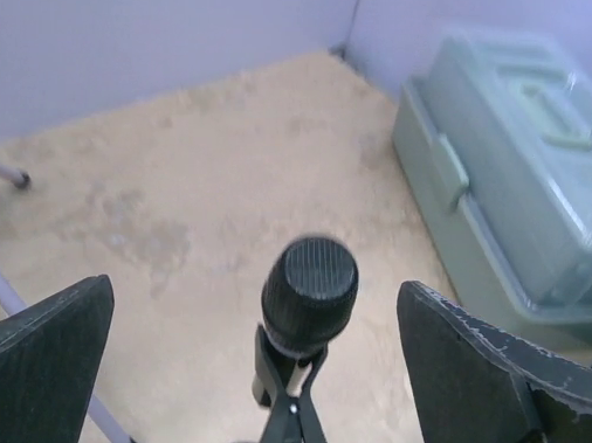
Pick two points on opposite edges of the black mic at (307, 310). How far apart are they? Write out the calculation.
Actual span ≈ 4.2 cm
Endpoints: (269, 277), (336, 335)
Span in pixels = √((336 − 269)² + (335 − 277)²) = 89 px
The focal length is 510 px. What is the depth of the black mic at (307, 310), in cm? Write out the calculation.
Distance from the camera = focal length × actual span ÷ span in pixels = 510 × 4.2 ÷ 89 = 24.1 cm
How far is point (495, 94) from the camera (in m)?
0.593
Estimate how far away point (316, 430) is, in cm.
26.4
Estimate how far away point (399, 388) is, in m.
0.545
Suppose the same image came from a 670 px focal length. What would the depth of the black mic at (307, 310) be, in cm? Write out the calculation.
Distance from the camera = focal length × actual span ÷ span in pixels = 670 × 4.2 ÷ 89 = 31.6 cm
